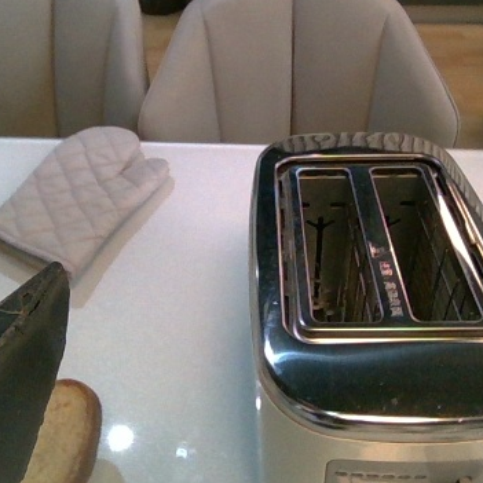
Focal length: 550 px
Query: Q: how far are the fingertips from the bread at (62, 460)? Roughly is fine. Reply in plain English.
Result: The Euclidean distance from the gripper fingertips to the bread at (62, 460) is 13 in.
